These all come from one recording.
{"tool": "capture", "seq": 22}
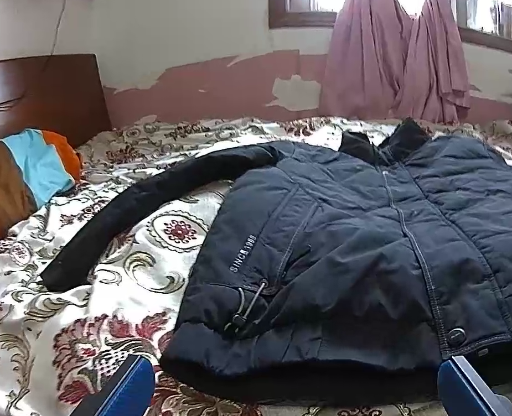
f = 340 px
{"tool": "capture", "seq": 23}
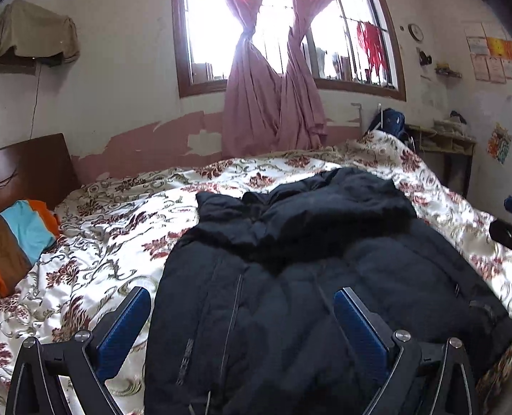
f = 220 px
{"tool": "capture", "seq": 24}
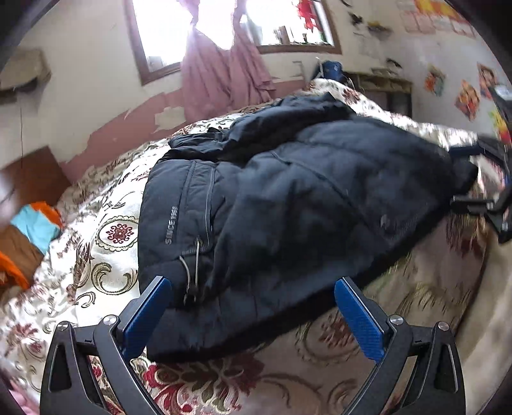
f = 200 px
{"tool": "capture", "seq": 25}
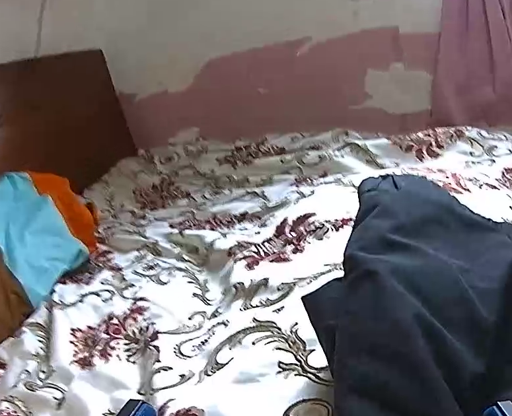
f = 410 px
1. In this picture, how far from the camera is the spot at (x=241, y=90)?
1.377m
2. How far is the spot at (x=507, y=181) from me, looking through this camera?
0.754m
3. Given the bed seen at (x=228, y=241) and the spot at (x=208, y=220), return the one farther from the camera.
the spot at (x=208, y=220)
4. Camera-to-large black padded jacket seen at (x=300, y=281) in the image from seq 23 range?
0.294m
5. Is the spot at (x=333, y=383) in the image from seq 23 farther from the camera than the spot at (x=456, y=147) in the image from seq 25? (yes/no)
no
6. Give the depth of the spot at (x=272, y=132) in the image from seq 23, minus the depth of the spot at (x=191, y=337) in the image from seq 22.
1.092m
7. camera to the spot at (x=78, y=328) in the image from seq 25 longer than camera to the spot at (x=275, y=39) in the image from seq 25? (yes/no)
no
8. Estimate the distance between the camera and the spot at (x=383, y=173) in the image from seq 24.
0.156m
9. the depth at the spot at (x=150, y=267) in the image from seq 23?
0.315m
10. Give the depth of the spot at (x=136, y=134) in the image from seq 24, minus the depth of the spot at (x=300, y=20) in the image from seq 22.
-0.262m
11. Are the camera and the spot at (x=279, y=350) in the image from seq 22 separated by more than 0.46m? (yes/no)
no
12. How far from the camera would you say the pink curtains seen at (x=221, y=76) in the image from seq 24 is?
1.081m
